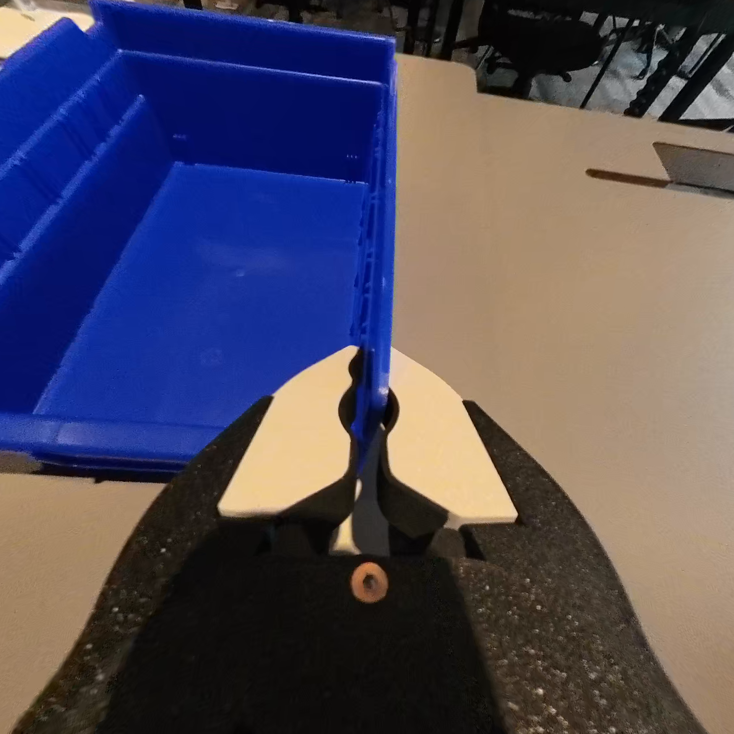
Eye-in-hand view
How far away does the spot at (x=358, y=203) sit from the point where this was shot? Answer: About 292 millimeters.
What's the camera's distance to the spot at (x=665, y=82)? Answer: About 1454 millimeters.
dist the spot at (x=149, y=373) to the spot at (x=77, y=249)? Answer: About 96 millimeters.
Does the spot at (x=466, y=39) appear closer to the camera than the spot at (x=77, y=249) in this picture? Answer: No.
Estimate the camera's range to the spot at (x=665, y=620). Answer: About 177 millimeters.
